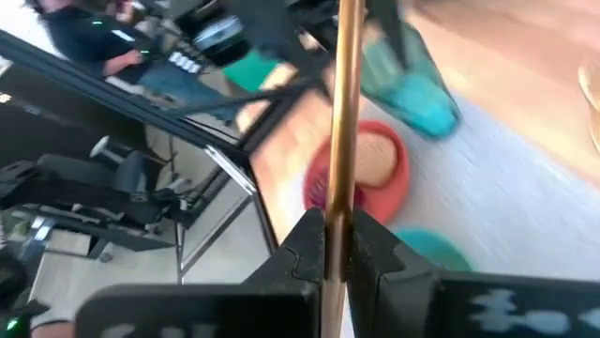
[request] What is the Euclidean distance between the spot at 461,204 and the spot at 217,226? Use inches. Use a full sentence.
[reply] A string stretched from the spot at 461,204 to the spot at 217,226 would measure 97.8 in.
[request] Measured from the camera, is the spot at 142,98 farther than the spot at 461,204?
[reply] yep
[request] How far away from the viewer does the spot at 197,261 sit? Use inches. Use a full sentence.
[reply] The camera's distance to the spot at 197,261 comes out to 106.2 in.
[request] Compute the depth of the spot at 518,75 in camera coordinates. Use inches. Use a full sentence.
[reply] The depth of the spot at 518,75 is 15.4 in.
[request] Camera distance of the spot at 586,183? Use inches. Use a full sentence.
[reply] From the viewpoint of this photo, the spot at 586,183 is 12.1 in away.
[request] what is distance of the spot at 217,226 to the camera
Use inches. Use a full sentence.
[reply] The scene depth at the spot at 217,226 is 104.5 in.
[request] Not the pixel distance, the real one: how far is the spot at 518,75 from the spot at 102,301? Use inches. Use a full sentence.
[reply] The 3D distance between the spot at 518,75 and the spot at 102,301 comes to 19.3 in.
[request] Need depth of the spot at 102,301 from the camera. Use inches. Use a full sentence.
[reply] Looking through the camera, the spot at 102,301 is about 1.4 in away.
